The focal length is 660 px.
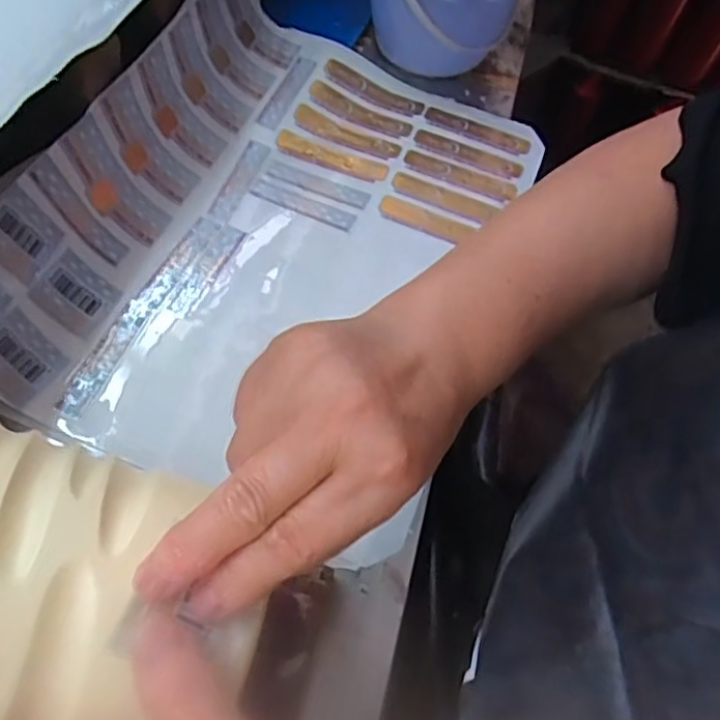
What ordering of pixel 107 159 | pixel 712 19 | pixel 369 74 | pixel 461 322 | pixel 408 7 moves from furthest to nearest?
pixel 712 19, pixel 369 74, pixel 408 7, pixel 107 159, pixel 461 322

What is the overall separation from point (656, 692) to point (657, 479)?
0.067 m

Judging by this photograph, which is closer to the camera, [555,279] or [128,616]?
[128,616]

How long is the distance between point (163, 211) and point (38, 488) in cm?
27.7

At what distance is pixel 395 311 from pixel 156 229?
0.811 feet

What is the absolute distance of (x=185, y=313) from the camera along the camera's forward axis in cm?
44.1

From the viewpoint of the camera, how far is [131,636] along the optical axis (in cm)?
22.6

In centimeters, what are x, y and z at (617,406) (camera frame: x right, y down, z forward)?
(10.6, 1.8, 27.4)

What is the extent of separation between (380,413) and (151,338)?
25.2 cm

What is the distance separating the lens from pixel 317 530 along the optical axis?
0.223m

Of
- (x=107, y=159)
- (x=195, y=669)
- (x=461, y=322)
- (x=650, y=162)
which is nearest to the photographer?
(x=195, y=669)

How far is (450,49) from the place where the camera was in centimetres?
53.6

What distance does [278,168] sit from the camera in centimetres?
50.9

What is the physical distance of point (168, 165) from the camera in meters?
0.474

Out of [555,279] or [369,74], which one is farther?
[369,74]

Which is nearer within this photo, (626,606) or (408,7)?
(626,606)

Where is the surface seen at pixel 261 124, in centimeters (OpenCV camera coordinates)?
(-8.0, -19.1, 52.5)

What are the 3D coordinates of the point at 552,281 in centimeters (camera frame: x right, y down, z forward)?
(9.0, -3.7, 30.9)

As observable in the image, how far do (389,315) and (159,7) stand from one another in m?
0.308

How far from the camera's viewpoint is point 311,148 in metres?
0.523

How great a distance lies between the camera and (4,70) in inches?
14.02

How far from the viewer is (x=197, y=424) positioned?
39.7 cm

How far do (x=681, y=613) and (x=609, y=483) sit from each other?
0.051 m
